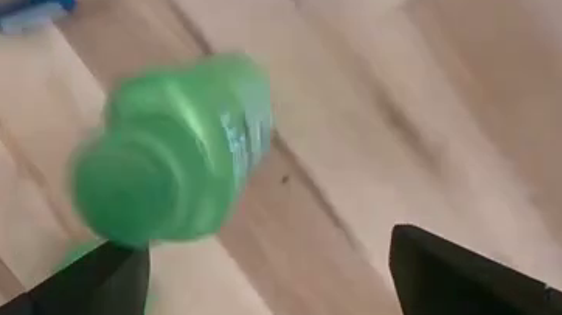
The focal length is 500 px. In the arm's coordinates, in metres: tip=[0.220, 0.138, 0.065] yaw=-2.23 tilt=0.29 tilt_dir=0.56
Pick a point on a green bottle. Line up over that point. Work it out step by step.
Green bottle: at (174, 155)
Going straight down, the gripper lands at: (316, 160)
Offset right in the picture: about -0.016 m
Offset up in the picture: about 0.023 m
Picture right, in the arm's axes = (cos(yaw), sin(yaw)) = (cos(-2.23), sin(-2.23)) = (-0.612, -0.790)
Picture up, in the arm's axes = (-sin(yaw), cos(yaw)) = (0.790, -0.612)
Move = offset right * picture right + offset up * picture up = -0.016 * (-0.612, -0.790) + 0.023 * (0.790, -0.612) = (0.028, -0.001) m
Goal = tip + move = (0.220, 0.138) + (0.028, -0.001) = (0.248, 0.137) m
Length of the move = sqrt(0.028^2 + (-0.001)^2) = 0.028 m
Already lined up (within 0.02 m)? 0.028 >= 0.02, so no
